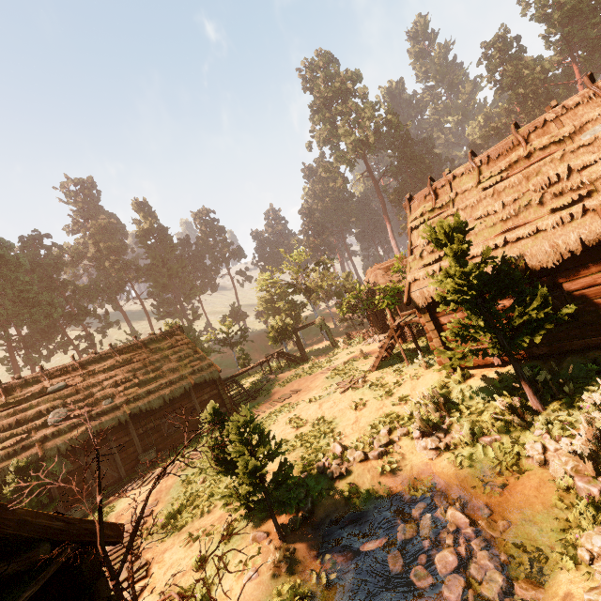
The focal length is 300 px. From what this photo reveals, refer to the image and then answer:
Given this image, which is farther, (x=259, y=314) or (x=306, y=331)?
(x=259, y=314)

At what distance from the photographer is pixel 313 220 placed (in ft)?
222

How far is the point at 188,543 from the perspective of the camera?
9516 mm

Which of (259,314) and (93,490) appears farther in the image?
(259,314)

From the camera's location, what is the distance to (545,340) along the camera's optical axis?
10039 millimetres

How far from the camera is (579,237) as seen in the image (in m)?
8.54

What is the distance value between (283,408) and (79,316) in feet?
135

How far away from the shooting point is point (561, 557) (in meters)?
5.36

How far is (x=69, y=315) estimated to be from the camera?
1663 inches

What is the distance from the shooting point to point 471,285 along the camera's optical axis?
8.34 m

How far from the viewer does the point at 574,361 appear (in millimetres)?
9281

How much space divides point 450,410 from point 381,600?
6.06 meters

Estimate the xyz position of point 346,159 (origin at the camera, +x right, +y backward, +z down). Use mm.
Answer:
(8980, -59250, -27866)

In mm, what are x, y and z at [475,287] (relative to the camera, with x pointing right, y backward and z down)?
(5100, -8750, -369)

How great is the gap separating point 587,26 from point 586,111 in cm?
5876

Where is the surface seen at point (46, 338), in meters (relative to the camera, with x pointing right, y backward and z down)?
(-35.21, -41.66, 5.27)

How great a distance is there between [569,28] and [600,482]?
68304 millimetres

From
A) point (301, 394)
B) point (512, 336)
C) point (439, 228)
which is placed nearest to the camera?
point (439, 228)

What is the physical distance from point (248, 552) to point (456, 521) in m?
5.41

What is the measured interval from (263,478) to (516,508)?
609 centimetres

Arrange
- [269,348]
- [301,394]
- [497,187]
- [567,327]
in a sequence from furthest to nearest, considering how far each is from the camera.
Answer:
[269,348] > [301,394] > [497,187] > [567,327]

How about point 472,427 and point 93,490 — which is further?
point 93,490

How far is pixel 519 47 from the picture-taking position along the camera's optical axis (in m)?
53.4
